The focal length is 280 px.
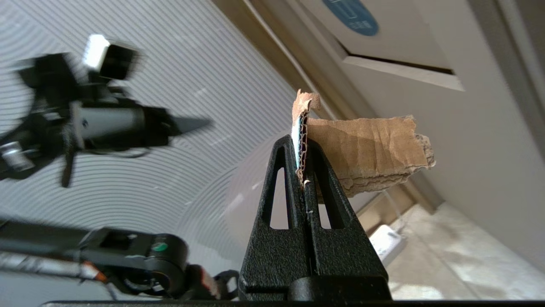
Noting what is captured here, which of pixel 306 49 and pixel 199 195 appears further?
pixel 199 195

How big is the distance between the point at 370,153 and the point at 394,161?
0.012 meters

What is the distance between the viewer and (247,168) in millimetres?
765

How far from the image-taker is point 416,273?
2.460ft

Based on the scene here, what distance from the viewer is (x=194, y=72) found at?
25.46 inches

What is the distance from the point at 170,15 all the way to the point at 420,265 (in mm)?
878

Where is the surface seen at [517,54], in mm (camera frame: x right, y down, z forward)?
(182, -74, 211)

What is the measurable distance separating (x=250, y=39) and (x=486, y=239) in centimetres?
74.2

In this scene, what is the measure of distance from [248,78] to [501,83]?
0.524 metres

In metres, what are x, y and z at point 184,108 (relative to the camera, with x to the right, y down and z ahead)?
(-0.223, -0.107, 0.677)

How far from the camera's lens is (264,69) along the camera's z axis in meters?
0.666

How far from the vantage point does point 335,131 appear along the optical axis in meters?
0.141

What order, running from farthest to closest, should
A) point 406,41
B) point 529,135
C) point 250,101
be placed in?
1. point 250,101
2. point 406,41
3. point 529,135

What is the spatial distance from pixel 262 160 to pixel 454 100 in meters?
0.520

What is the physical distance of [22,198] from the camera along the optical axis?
2.299 feet

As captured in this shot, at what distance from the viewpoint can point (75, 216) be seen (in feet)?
2.461

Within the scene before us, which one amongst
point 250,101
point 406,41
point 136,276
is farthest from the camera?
point 250,101

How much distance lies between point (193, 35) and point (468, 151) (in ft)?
1.867

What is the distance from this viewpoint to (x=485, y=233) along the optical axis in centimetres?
68.8

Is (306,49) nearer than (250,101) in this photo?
Yes

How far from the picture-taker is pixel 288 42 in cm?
57.8

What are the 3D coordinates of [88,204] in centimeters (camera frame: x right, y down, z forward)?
(-50.5, 13.8, 74.0)
